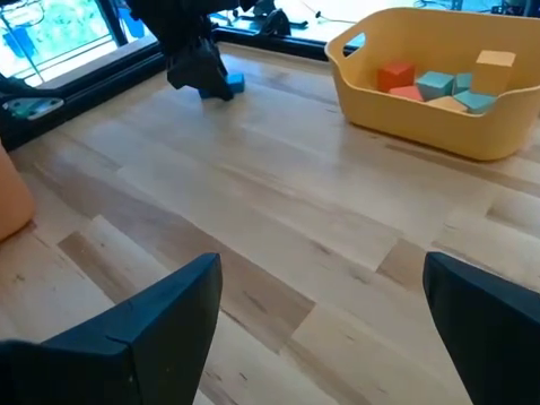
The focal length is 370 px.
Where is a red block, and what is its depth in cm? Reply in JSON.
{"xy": [395, 74], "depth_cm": 40.9}
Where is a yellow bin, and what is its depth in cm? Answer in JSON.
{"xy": [436, 39], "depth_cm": 40.6}
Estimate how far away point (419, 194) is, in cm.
31.5
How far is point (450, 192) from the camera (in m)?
0.311
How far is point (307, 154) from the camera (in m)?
0.377
